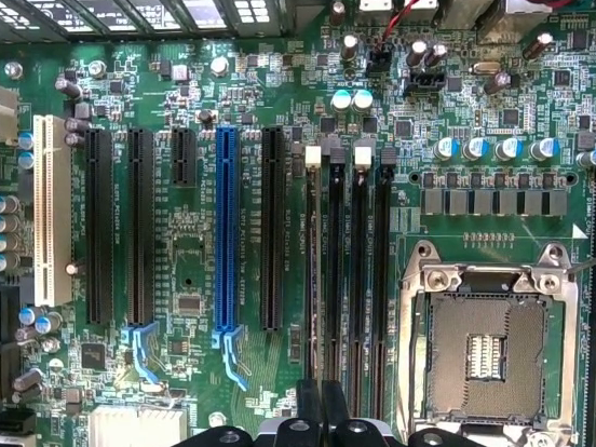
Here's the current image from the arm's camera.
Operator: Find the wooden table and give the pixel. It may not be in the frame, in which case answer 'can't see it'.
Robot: can't see it
